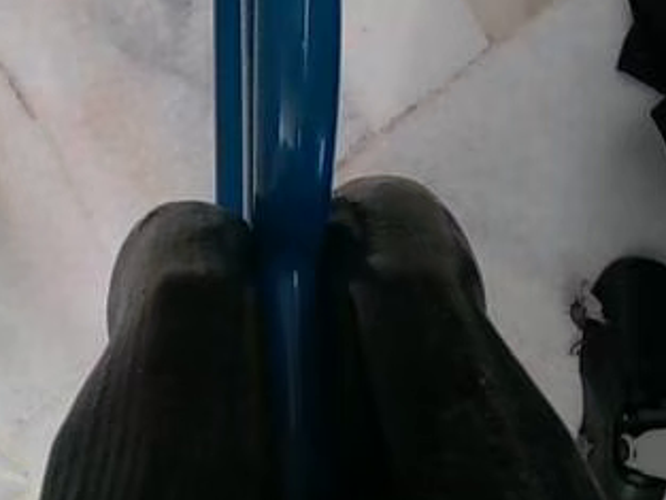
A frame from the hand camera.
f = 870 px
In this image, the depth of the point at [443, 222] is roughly 0.085 m.
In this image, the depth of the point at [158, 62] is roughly 0.637 m.
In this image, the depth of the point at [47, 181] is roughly 0.636 m.
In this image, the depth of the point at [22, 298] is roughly 0.643 m.
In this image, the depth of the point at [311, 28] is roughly 0.082 m.
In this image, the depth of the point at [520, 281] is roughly 0.689 m.
